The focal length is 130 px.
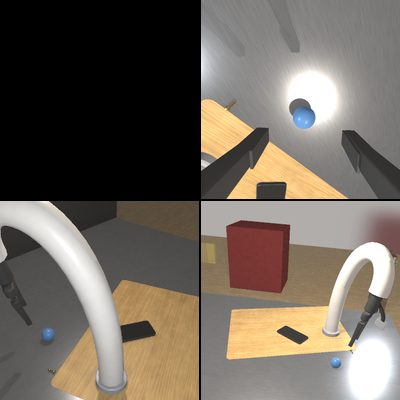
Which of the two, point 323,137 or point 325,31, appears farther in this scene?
point 323,137

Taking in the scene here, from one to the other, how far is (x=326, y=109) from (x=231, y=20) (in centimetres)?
22.3

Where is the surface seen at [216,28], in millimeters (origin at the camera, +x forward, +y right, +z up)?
(197, -126, 107)

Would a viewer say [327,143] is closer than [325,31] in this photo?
No

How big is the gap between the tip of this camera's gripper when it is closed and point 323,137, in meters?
0.192

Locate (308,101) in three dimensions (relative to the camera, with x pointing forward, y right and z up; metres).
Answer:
(0.257, 0.015, -0.003)

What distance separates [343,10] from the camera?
0.673 feet

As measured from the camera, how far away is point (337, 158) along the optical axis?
0.323 metres

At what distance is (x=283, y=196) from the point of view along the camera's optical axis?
0.341m

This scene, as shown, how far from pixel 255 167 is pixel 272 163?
0.041m

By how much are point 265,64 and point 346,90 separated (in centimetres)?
16.2

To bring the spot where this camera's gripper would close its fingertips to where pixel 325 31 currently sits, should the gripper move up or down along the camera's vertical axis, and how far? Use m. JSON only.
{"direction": "up", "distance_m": 0.146}

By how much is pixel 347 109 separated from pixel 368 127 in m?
0.078

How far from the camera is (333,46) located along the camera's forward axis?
22.3 cm

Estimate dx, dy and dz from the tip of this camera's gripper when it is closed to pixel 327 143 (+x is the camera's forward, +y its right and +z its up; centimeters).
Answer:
(18.5, 6.0, -7.0)

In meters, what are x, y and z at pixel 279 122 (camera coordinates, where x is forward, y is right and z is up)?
(0.268, -0.044, -0.048)

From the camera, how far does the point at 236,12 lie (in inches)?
7.57

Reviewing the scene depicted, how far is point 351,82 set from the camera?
25.1cm

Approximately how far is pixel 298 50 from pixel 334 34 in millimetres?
66

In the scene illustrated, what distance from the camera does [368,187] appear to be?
1.249 ft

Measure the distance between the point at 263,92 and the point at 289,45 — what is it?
0.095m

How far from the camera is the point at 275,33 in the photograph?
20.7cm

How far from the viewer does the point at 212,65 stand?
215 millimetres
